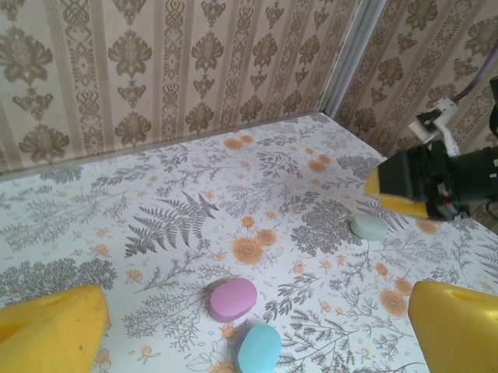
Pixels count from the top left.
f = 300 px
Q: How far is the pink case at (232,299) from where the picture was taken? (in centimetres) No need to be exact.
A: I'd say 35 centimetres.
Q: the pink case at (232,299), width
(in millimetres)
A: Maybe 42 millimetres.
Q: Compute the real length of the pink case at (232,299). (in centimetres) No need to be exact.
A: I make the pink case at (232,299) about 6 centimetres.
